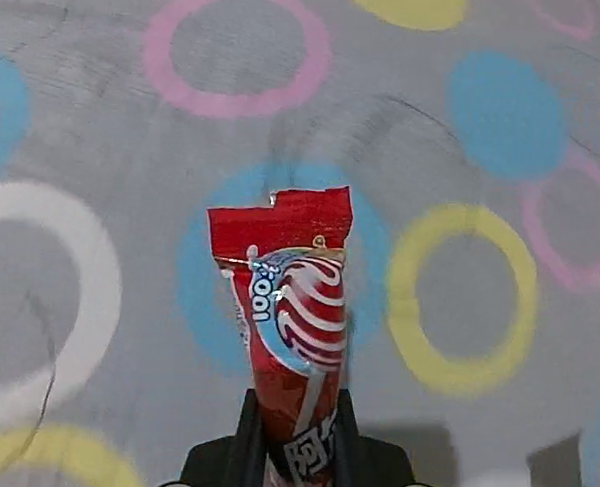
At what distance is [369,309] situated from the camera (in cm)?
22.6

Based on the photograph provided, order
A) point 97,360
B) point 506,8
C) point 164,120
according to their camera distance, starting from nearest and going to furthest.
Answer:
1. point 97,360
2. point 164,120
3. point 506,8

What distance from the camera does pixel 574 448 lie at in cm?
23.8

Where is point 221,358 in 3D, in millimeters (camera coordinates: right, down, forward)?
(-33, 48, 200)

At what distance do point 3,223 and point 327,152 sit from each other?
0.521 ft

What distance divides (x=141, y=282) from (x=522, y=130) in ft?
0.823

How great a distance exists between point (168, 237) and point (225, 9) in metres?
0.140

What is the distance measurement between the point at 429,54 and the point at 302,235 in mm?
226

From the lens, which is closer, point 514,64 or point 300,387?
point 300,387

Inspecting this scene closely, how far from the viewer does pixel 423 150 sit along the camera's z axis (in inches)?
10.35

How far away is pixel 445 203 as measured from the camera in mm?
257

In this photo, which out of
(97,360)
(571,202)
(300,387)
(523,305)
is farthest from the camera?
(571,202)

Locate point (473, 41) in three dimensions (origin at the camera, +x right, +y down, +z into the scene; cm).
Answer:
(12.0, -14.2, 30.7)

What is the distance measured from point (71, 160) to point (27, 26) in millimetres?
93

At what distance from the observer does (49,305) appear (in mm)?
185

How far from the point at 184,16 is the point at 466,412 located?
25.7cm

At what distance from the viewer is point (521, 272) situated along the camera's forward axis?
0.261m

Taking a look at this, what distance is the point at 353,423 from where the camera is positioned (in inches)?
3.93

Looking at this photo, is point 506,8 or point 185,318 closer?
point 185,318

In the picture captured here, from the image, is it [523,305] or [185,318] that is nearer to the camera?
[185,318]

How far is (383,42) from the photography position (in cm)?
28.0

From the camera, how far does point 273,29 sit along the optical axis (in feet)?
0.850

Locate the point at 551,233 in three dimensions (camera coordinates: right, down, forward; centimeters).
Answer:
(15.7, -0.8, 27.8)
